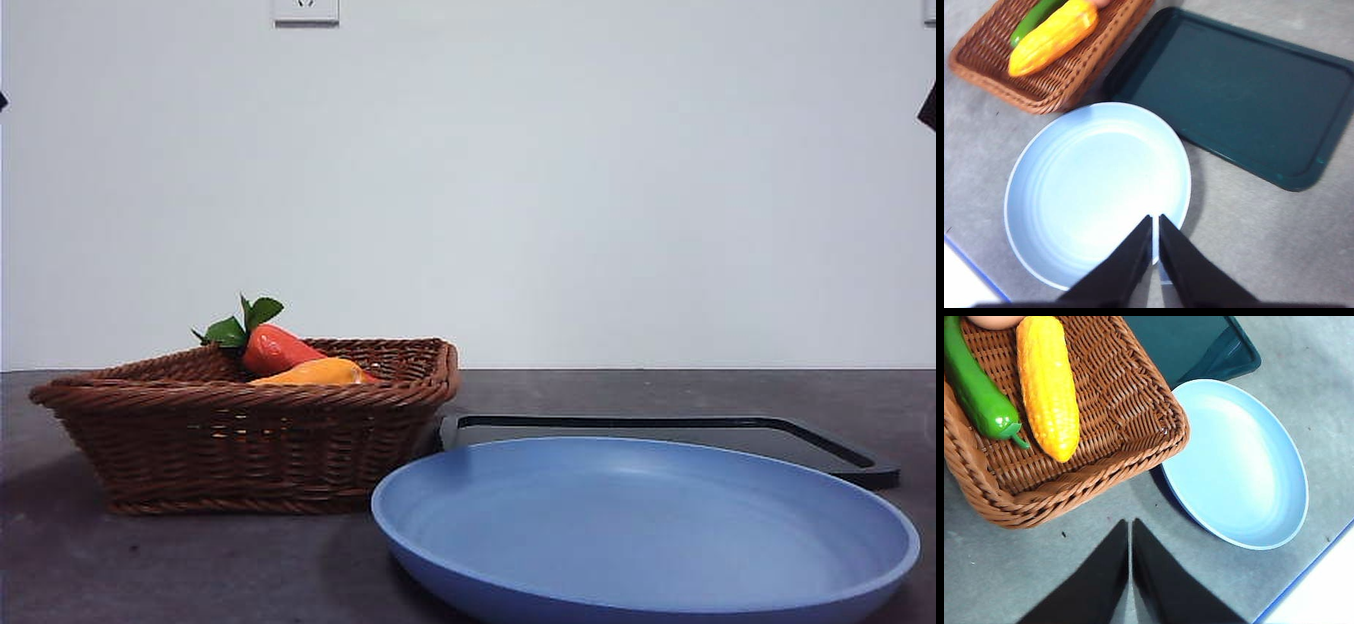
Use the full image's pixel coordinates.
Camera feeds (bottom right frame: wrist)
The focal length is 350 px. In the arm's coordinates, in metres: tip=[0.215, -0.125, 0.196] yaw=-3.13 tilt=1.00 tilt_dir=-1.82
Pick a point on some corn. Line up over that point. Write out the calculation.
Corn: at (1047, 386)
Where the gripper would land: (1043, 608)
Error right in the image ≈ -0.030 m
Error up in the image ≈ 0.155 m
Image right, in the arm's axes = (cos(yaw), sin(yaw)) = (cos(-3.13), sin(-3.13)) = (-1.000, -0.012)
Image up, in the arm's axes = (-sin(yaw), cos(yaw)) = (0.012, -1.000)
Move = error right × image right + error up × image up = -0.030 × (-1.000, -0.012) + 0.155 × (0.012, -1.000) = (0.032, -0.155) m
Goal = tip + move = (0.215, -0.125) + (0.032, -0.155) = (0.247, -0.280) m
Length of the move = √(0.032² + (-0.155)²) = 0.158 m
Already lined up (within 0.02 m)? 0.158 ≥ 0.02, so no
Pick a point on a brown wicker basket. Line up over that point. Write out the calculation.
Brown wicker basket: at (1116, 389)
Where the gripper would land: (1043, 608)
Error right in the image ≈ 0.038 m
Error up in the image ≈ 0.195 m
Image right, in the arm's axes = (cos(yaw), sin(yaw)) = (cos(-3.13), sin(-3.13)) = (-1.000, -0.012)
Image up, in the arm's axes = (-sin(yaw), cos(yaw)) = (0.012, -1.000)
Move = error right × image right + error up × image up = 0.038 × (-1.000, -0.012) + 0.195 × (0.012, -1.000) = (-0.036, -0.195) m
Goal = tip + move = (0.215, -0.125) + (-0.036, -0.195) = (0.179, -0.320) m
Length of the move = √((-0.036)² + (-0.195)²) = 0.198 m
Already lined up (within 0.02 m)? 0.198 ≥ 0.02, so no
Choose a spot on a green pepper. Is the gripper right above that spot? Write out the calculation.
Green pepper: at (971, 381)
Where the gripper would land: (1043, 608)
Error right in the image ≈ -0.086 m
Error up in the image ≈ 0.148 m
Image right, in the arm's axes = (cos(yaw), sin(yaw)) = (cos(-3.13), sin(-3.13)) = (-1.000, -0.012)
Image up, in the arm's axes = (-sin(yaw), cos(yaw)) = (0.012, -1.000)
Move = error right × image right + error up × image up = -0.086 × (-1.000, -0.012) + 0.148 × (0.012, -1.000) = (0.088, -0.147) m
Goal = tip + move = (0.215, -0.125) + (0.088, -0.147) = (0.303, -0.272) m
Length of the move = √(0.088² + (-0.147)²) = 0.171 m
Lined up (within 0.02 m)? 0.171 ≥ 0.02, so no
